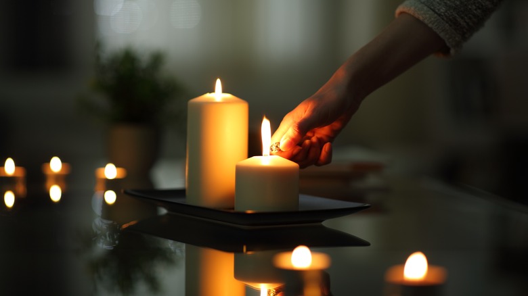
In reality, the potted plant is 0.6 feet wide.
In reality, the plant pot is 0.3 feet wide.
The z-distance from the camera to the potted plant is 5.6 feet.
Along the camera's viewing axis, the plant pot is 5.4 feet out.
